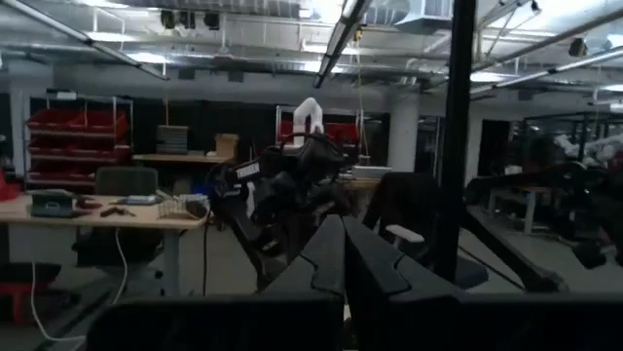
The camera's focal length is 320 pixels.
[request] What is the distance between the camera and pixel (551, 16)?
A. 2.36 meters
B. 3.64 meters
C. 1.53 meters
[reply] B.
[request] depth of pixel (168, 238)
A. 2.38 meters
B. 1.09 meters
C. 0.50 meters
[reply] A.
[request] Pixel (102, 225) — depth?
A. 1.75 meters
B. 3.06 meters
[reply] A.
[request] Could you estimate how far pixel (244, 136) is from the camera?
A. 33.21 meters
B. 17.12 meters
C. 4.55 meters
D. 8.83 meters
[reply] C.
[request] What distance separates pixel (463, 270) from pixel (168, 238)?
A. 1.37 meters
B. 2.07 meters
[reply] B.
